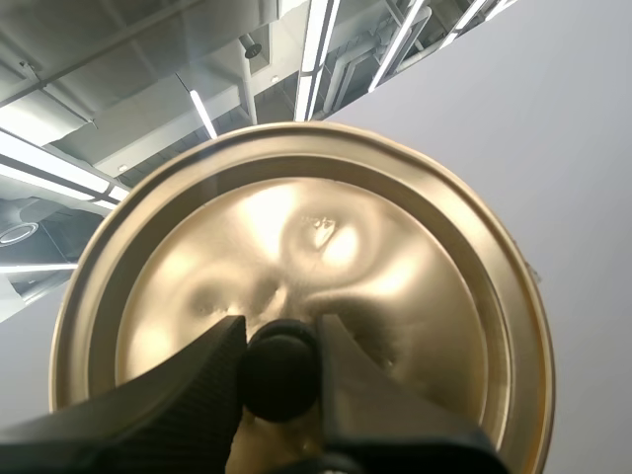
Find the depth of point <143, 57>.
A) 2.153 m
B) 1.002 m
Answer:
A) 2.153 m
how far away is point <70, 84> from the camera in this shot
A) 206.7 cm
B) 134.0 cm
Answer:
A) 206.7 cm
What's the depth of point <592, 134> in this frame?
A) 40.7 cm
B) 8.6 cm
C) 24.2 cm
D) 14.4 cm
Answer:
A) 40.7 cm
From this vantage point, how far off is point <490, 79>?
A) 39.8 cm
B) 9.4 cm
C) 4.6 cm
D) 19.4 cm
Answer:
A) 39.8 cm
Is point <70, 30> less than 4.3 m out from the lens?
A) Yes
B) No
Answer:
A) Yes
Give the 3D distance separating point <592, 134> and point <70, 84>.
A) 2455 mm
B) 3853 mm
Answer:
A) 2455 mm
